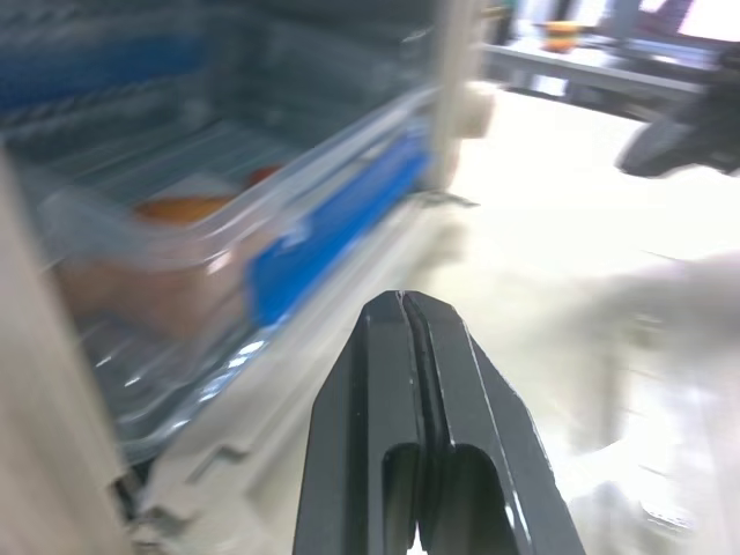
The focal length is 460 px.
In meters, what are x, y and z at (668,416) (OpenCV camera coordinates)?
(0.140, 0.065, 0.211)

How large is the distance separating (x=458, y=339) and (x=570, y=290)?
0.242 metres

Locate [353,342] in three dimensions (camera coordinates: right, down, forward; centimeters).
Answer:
(-0.3, 1.0, 7.5)

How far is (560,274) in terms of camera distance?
30.1 cm

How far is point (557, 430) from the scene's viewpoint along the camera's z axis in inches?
7.87

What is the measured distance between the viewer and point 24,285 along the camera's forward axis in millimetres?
76

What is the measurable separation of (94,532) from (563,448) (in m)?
0.172

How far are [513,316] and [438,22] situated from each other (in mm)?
172

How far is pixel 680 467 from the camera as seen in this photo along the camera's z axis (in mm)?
189

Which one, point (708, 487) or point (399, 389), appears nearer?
point (399, 389)

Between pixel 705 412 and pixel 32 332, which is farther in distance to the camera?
pixel 705 412

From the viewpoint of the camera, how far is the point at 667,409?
214mm

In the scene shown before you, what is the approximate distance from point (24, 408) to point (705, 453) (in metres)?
0.246

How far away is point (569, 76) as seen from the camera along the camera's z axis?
1.000m

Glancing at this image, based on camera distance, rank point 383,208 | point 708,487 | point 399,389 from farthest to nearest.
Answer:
point 383,208 > point 708,487 > point 399,389

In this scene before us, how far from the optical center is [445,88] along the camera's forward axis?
26.9 cm

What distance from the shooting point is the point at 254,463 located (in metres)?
0.148

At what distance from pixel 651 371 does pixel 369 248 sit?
0.165 meters

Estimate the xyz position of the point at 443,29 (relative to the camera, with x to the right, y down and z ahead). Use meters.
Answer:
(0.041, -0.141, 0.254)

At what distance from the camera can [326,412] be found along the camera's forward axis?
6.5cm

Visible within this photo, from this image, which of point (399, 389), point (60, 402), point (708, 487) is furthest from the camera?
point (708, 487)

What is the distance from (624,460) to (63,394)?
202mm

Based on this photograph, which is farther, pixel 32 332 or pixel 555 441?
pixel 555 441
